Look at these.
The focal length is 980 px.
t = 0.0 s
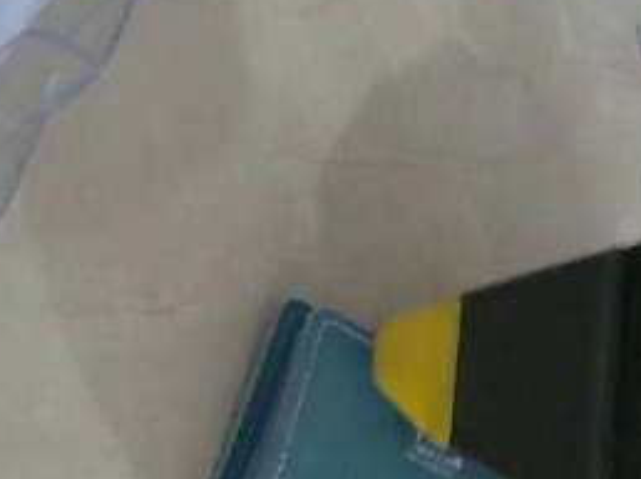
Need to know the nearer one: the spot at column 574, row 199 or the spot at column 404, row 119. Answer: The spot at column 404, row 119
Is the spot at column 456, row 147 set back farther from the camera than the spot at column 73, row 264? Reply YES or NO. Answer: YES
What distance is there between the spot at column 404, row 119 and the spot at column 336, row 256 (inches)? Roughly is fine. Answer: 2 inches
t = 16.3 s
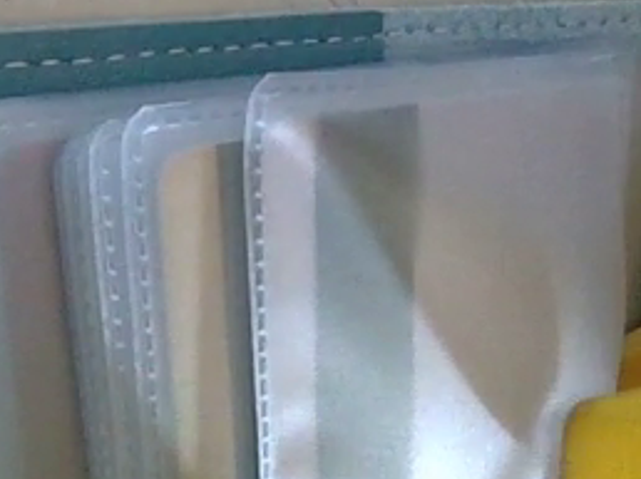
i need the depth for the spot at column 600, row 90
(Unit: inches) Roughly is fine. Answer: 4 inches
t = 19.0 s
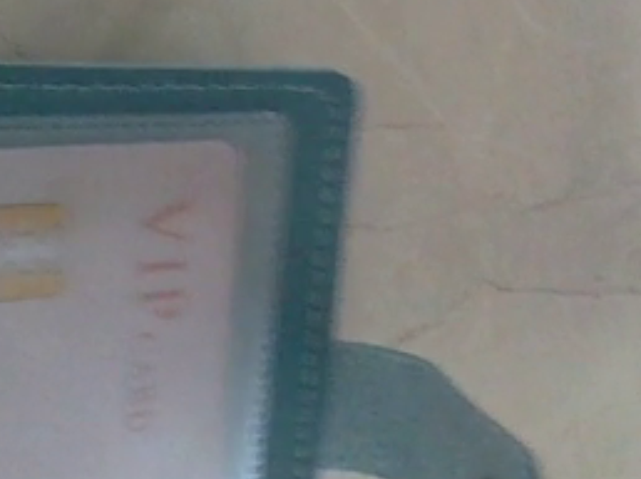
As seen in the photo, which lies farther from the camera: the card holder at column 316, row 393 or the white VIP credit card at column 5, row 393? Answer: The card holder
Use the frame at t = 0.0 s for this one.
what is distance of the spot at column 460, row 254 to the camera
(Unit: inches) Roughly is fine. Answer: 13 inches
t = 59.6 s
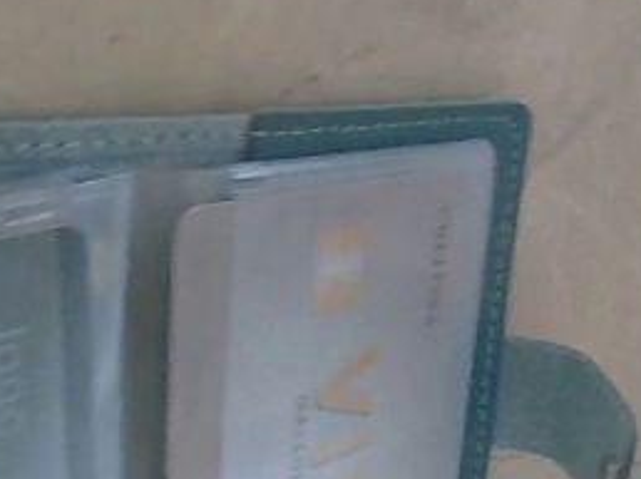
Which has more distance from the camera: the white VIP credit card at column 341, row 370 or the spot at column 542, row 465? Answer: The spot at column 542, row 465
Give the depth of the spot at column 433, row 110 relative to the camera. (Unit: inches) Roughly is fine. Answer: 6 inches
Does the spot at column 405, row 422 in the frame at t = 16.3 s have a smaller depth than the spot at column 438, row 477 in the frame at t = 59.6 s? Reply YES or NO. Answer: YES
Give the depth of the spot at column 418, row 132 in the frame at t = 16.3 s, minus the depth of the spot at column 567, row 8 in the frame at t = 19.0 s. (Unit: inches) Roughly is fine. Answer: -4 inches
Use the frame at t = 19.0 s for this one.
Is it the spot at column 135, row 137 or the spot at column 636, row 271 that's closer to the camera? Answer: The spot at column 135, row 137
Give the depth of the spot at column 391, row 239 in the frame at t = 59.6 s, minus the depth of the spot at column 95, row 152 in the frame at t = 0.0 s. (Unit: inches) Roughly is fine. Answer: -4 inches
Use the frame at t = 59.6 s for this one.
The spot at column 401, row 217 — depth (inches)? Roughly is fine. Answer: 5 inches
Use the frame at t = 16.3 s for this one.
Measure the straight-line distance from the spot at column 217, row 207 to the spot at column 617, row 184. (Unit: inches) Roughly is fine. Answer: 2 inches
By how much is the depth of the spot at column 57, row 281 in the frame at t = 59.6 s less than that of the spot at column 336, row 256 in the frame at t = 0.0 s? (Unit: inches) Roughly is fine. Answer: 8 inches
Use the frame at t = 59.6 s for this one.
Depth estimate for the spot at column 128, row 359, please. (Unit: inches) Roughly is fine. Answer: 4 inches
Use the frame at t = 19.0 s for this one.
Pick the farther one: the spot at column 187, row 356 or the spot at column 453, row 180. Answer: The spot at column 453, row 180
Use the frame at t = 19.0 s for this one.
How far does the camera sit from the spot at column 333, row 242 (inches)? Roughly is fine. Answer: 5 inches
